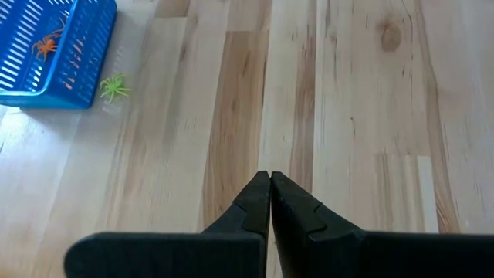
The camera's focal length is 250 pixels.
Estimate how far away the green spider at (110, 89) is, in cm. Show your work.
Physical span: about 2.6 cm
Endpoints: (100, 95), (124, 83)
Span in the image = sqrt((124 - 100)^2 + (95 - 83)^2) = 27 px
Distance = focal length * physical span / span in the image = 250 * 2.6 / 27 = 24.1 cm
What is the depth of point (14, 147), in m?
0.243
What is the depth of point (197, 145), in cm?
21.8
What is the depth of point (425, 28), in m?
0.221
